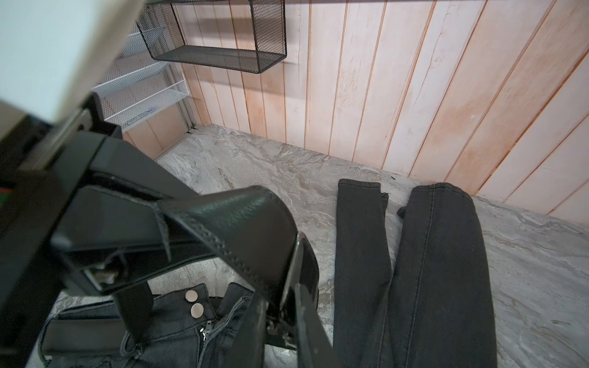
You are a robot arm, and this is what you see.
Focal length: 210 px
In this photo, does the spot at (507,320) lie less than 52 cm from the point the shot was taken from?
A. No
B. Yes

B. Yes

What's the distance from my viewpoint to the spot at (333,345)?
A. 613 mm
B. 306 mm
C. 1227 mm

B. 306 mm

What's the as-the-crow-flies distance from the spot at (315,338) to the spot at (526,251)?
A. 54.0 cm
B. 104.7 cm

A. 54.0 cm

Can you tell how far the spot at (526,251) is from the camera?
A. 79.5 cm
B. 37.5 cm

B. 37.5 cm

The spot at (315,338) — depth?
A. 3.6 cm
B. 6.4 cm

B. 6.4 cm

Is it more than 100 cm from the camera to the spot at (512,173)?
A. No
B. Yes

A. No

